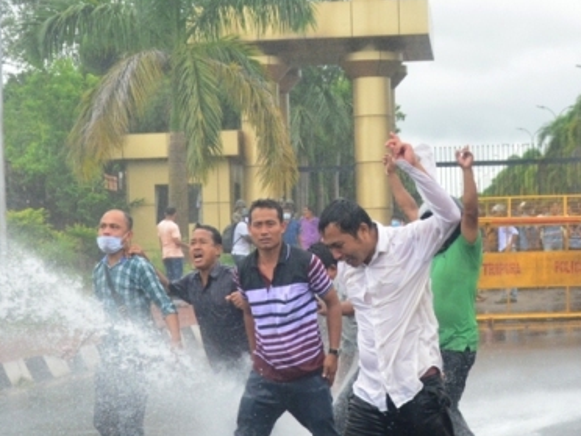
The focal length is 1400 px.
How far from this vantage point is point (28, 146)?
40201mm

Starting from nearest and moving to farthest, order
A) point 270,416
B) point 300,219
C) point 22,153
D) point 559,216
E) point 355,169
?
point 270,416
point 559,216
point 300,219
point 355,169
point 22,153

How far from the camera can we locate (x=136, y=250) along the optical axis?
25.3 feet

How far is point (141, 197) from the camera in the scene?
40592mm

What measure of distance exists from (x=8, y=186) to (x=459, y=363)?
3157cm

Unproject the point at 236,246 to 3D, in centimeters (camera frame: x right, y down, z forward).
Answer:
(-88, 46, 2294)

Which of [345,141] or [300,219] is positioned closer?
[300,219]

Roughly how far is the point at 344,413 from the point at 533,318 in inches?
520

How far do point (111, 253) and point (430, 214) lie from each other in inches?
94.2

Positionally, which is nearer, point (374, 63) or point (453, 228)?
point (453, 228)

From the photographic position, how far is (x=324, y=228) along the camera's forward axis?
563 cm

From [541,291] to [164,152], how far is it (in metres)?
18.6

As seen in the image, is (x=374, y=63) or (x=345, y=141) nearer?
(x=374, y=63)

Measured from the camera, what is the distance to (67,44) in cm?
2459

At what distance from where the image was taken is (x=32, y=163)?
39.7 meters

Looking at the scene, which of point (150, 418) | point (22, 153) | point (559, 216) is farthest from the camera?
point (22, 153)

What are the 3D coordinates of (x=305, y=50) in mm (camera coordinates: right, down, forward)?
(353, -3986, 33532)

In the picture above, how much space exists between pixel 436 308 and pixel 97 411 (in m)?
1.96

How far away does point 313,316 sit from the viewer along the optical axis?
6.84m

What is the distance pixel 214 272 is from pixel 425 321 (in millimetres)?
2136

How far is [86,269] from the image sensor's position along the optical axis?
3247 cm

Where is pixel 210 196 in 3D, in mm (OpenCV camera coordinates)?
(-2057, -558, 35795)

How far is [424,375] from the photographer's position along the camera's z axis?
18.4 feet
